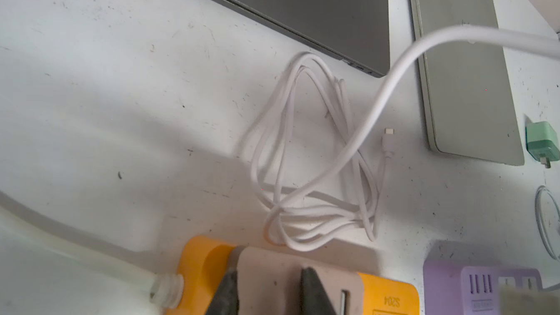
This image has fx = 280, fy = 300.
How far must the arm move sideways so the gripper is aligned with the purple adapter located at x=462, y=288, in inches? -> right 6.0 inches
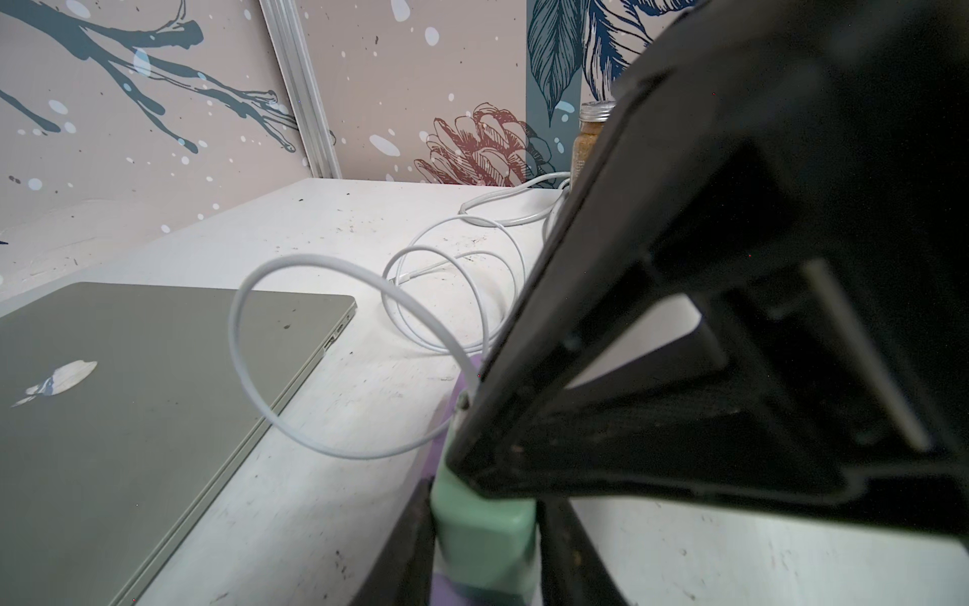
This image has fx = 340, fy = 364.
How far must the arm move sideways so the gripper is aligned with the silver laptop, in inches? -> left 7.3 inches
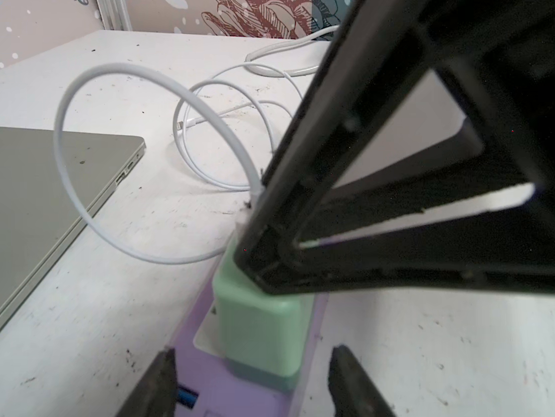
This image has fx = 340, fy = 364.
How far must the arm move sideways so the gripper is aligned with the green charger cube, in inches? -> right 0.2 inches
